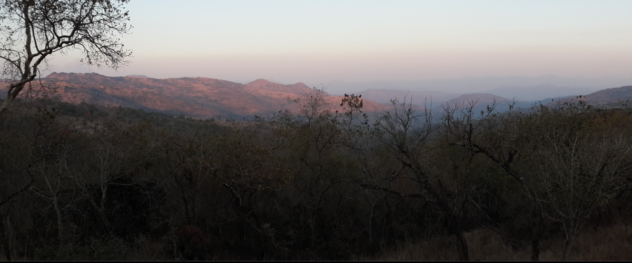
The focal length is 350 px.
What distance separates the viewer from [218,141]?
1362 cm

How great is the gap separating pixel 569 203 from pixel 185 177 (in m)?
14.1

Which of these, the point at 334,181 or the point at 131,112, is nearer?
the point at 334,181

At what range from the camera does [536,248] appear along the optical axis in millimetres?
9945

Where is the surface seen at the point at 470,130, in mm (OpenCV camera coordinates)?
(4449, -23, 10156)

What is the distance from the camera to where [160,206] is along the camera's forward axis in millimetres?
16578

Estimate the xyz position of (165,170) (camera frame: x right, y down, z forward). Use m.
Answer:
(-6.81, 1.75, 15.92)

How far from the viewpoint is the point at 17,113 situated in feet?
88.5

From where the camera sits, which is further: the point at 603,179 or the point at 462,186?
the point at 462,186

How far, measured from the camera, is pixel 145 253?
12.6 metres

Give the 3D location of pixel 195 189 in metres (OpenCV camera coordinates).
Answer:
(-5.55, 2.65, 16.16)

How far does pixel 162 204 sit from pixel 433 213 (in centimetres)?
1374

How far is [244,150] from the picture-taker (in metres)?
13.4

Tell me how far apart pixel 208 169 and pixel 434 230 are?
37.5ft

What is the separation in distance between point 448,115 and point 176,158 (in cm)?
1099

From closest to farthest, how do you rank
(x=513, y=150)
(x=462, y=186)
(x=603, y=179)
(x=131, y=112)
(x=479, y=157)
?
(x=603, y=179)
(x=513, y=150)
(x=462, y=186)
(x=479, y=157)
(x=131, y=112)

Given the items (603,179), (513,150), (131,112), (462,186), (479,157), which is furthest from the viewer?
(131,112)

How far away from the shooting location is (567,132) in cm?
1202

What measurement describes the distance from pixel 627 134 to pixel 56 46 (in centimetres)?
2103

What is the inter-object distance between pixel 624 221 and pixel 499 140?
6292mm

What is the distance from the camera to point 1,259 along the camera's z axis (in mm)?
10953

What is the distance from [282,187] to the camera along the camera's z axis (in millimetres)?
15172

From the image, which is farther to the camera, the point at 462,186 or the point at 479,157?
the point at 479,157
